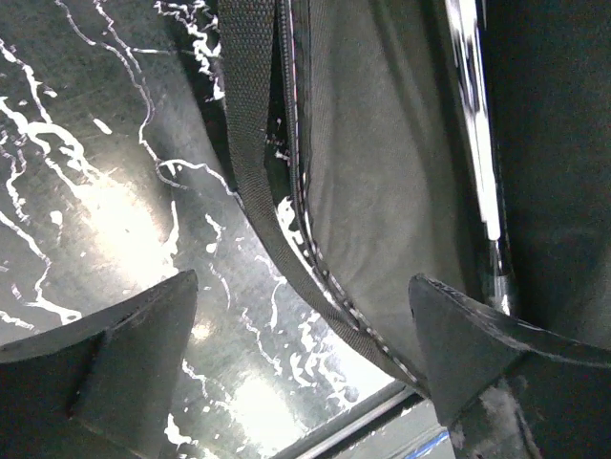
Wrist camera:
Along the camera's viewing axis, point (335, 120) is 0.246 metres out.
The camera is separated from point (382, 294) by 0.303 metres.
Taking depth into account, point (186, 400) and point (30, 130) are 0.206 metres apart.
